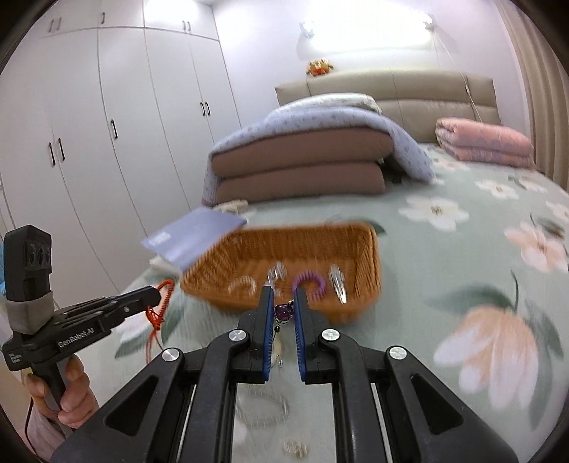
[request] Guess how far pixel column 369, row 262 is from the lens. In cm, please.
[reply] 27.2 cm
[request] Guess how far pixel column 288, row 260 is from the lens. In cm, please.
[reply] 40.6 cm
[request] Guess how far pixel column 427, row 341 is from the lens. In cm, please.
[reply] 20.1 cm
